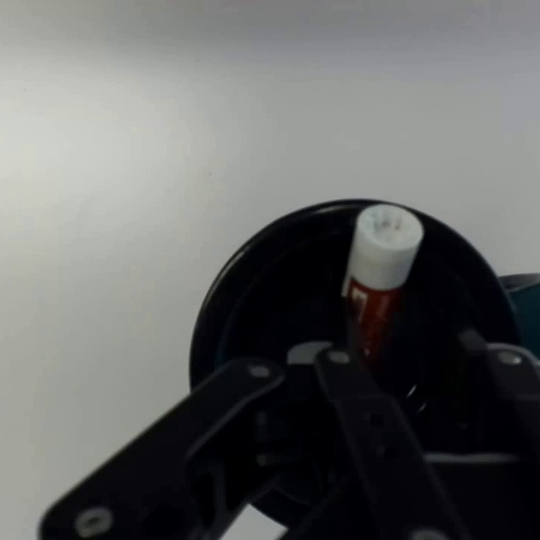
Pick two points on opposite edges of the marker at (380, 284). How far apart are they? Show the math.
Actual size ~ 1.6 cm
Edge pixels: (346, 272), (401, 291)
Size in the image = sqrt((401 - 346)**2 + (291 - 272)**2) = 58 px
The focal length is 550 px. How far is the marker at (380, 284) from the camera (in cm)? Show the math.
Distance from the camera = focal length * actual size / size in the image = 550 * 1.6 / 58 = 15.2 cm
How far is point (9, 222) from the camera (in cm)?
26.3
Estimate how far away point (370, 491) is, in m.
0.077
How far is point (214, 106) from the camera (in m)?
0.260
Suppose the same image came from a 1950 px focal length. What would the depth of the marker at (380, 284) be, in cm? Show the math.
Distance from the camera = focal length * actual size / size in the image = 1950 * 1.6 / 58 = 53.8 cm
